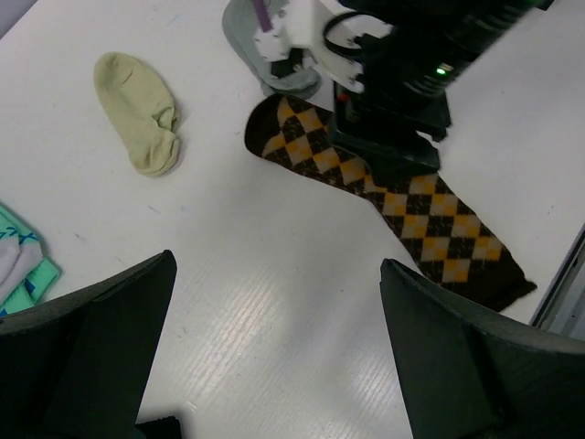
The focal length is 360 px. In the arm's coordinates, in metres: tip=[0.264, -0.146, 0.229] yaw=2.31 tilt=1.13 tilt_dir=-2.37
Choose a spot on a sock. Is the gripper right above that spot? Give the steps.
Sock: at (137, 101)
Going straight down, the gripper lands at: (303, 293)
Gap right in the image: about -0.191 m
Gap up in the image: about 0.216 m
Image right, in the arm's axes = (cos(yaw), sin(yaw)) = (cos(2.31), sin(2.31)) = (-0.674, 0.739)
Image up, in the arm's axes = (-sin(yaw), cos(yaw)) = (-0.739, -0.674)
Move = gap right * image right + gap up * image up = -0.191 * (-0.674, 0.739) + 0.216 * (-0.739, -0.674) = (-0.031, -0.287) m
New position = tip + move = (0.264, -0.146) + (-0.031, -0.287) = (0.233, -0.433) m
Distance to move = sqrt((-0.031)^2 + (-0.287)^2) = 0.289 m
Lined up (within 0.02 m)? 0.289 >= 0.02, so no
